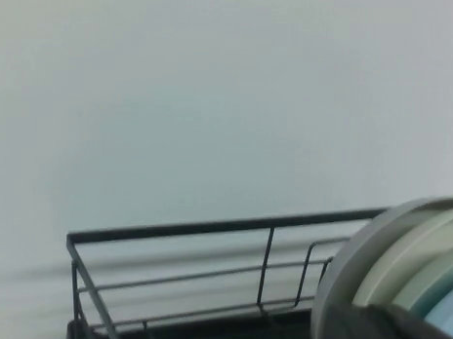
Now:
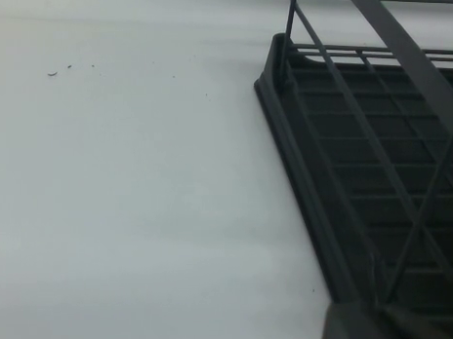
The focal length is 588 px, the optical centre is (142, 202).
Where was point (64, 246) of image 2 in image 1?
out of view
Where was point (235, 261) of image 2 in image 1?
out of view
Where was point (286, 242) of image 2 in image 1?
out of view
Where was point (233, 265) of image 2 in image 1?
out of view
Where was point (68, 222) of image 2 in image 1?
out of view
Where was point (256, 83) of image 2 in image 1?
out of view
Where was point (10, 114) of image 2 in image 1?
out of view
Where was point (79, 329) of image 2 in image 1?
out of view
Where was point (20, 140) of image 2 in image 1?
out of view
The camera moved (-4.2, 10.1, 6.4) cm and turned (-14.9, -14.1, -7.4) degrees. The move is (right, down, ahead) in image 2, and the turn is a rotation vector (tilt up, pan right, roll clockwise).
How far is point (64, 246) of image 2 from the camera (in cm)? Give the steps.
In image 1: out of view, so can't triangulate
Depth by eye ≈ 33.1 cm
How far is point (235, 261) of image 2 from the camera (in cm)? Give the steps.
In image 1: out of view, so can't triangulate
Depth by eye ≈ 32.8 cm
